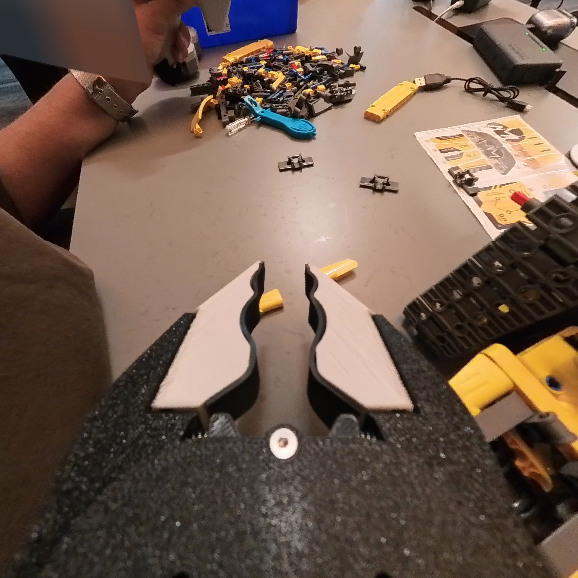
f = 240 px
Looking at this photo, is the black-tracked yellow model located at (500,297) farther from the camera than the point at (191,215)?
no

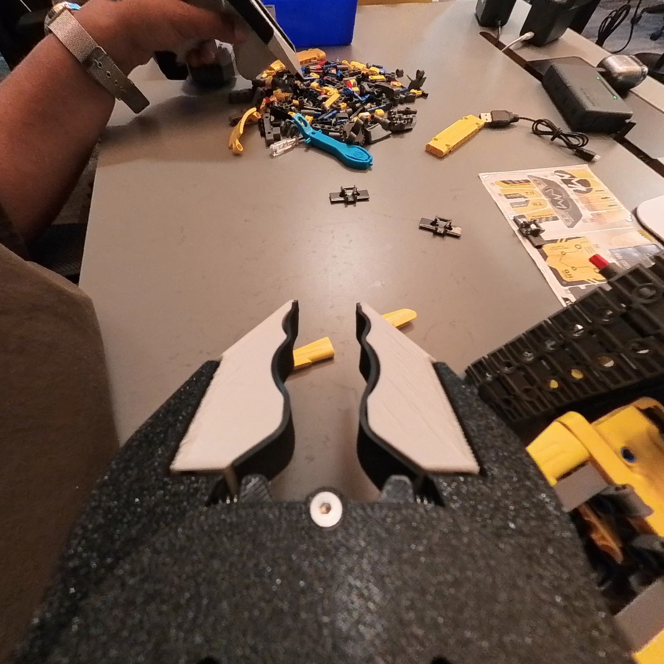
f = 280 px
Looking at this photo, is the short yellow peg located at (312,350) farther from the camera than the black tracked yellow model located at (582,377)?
yes

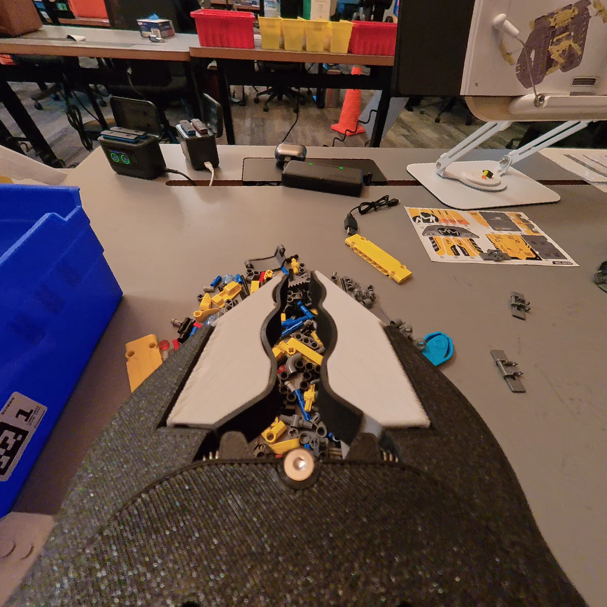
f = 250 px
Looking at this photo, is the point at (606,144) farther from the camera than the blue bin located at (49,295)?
yes

